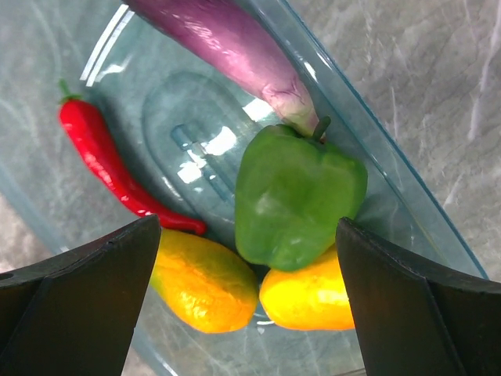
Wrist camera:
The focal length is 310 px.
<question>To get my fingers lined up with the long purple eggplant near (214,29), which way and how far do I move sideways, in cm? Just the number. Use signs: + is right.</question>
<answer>-1.9</answer>
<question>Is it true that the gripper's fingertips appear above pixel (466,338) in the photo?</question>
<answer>Yes.</answer>
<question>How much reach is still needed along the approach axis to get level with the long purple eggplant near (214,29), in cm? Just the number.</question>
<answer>9.9</answer>
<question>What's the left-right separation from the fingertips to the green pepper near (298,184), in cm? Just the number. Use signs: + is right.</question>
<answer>2.7</answer>
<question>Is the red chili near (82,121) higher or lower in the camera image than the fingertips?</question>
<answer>Higher.</answer>
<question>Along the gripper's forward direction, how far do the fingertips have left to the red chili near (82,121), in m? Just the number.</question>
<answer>0.123</answer>
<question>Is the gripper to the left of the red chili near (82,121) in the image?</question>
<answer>No.</answer>
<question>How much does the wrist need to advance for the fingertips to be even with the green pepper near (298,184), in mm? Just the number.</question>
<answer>21</answer>
